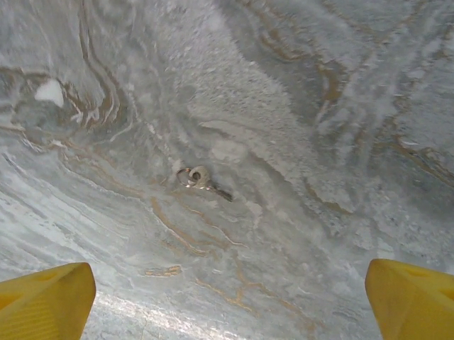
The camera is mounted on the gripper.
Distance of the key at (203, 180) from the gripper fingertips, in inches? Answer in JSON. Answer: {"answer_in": 4.0}
